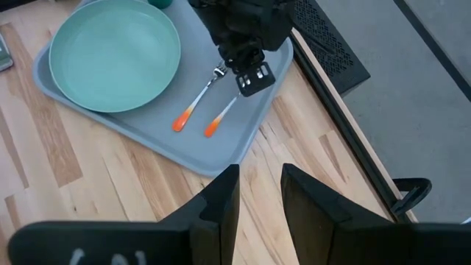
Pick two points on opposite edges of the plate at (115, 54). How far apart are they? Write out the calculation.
True size ≈ 25.7 cm
Opposite edges: (49, 56), (179, 56)
Size in pixels = 179 − 49 = 130 px
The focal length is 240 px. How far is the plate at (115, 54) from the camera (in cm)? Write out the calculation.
Depth = focal length × true size ÷ size in pixels = 240 × 25.7 ÷ 130 = 47.4 cm
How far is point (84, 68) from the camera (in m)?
0.492
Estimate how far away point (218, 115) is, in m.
0.492
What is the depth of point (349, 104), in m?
1.475
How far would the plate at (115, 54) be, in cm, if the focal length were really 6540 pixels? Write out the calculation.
Depth = focal length × true size ÷ size in pixels = 6540 × 25.7 ÷ 130 = 1292.9 cm
